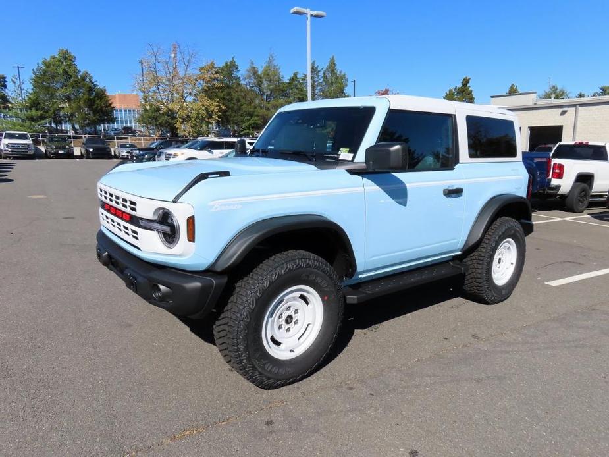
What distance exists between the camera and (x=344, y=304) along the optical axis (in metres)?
3.41

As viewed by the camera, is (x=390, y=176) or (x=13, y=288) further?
(x=13, y=288)

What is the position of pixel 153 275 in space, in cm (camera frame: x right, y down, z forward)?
(-94, 29, 286)

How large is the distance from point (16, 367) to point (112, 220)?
1.25 m

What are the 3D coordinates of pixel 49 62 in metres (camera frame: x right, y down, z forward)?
(-24.66, -15.99, 44.28)

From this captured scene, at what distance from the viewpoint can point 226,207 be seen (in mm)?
2760

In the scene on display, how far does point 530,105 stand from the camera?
90.8 feet

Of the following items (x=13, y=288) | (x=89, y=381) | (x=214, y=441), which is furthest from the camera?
(x=13, y=288)

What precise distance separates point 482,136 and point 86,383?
4.04 metres

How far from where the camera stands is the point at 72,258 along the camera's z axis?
6188mm

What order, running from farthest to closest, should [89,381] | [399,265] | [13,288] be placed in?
[13,288], [399,265], [89,381]

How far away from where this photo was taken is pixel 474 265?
4.50 metres

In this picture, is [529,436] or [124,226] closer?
[529,436]

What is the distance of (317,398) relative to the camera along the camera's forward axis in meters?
3.04

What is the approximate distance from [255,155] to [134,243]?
1.57 metres

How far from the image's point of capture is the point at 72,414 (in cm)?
279

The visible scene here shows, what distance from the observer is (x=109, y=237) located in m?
3.69

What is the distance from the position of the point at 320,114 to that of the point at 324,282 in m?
1.64

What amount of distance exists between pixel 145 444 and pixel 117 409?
16.5 inches

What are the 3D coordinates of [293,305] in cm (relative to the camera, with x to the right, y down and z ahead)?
(-7, 54, 321)

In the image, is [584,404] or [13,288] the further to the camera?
[13,288]

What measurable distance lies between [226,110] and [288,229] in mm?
44366

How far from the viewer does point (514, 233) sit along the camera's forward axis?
4.74 metres
